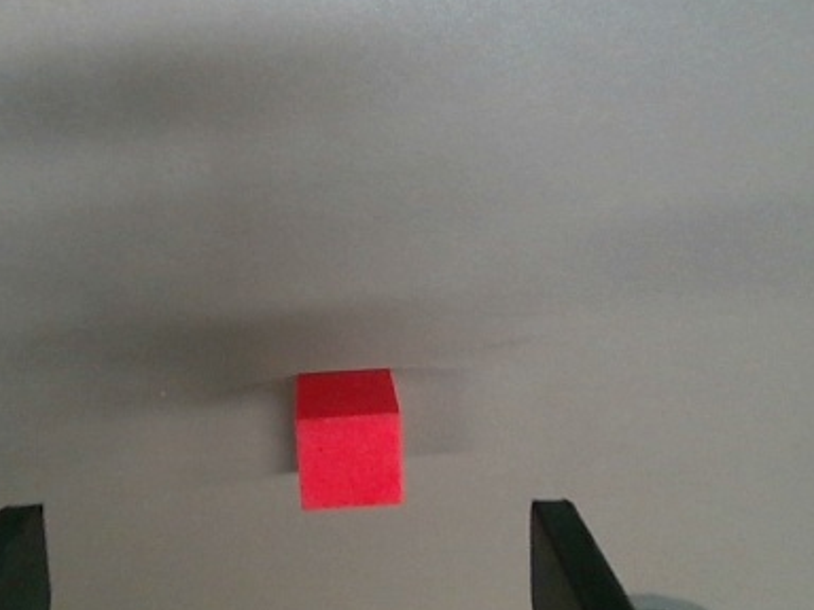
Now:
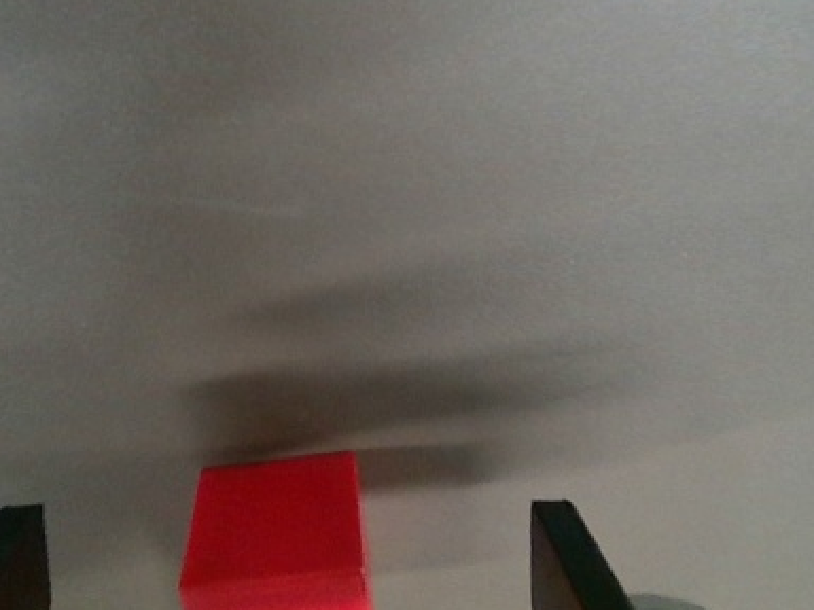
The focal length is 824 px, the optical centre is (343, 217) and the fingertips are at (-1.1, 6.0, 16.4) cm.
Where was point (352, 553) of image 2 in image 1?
[393, 409]
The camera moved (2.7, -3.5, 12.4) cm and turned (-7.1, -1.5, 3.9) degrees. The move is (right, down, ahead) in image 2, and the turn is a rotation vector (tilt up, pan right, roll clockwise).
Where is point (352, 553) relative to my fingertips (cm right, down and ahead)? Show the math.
Match in image 1: (393, 409)
Lens distortion: small
Corrected for the turn = (393, 409) rotated by (7.1, 1.5, -3.9) degrees = (423, 300)
Parallax in y = 300 - 553 = -253 px
Pixels from centre = 300 - 217 = 83 px
Depth = (focal length * move down - pixels from centre * move ahead) / parallax = (824 * (-3.5) - 83 * 12.4) / (-253) = (-2884 - 1029.2) / (-253) = -3913.2 / (-253) = 15.5 cm
Right of the camera = (x - centre x) * depth / focal length = (352 - 343) * 15.5 / 824 = 0.2 cm
Down from the camera = (y - centre y) * depth / focal length = (553 - 217) * 15.5 / 824 = 6.3 cm
Offset = (right, down, depth) - fingertips = (0.2, 6.3, 15.5) - (-1.1, 6.0, 16.4) = (1.3, 0.3, -0.9) cm
Between the fingers? yes
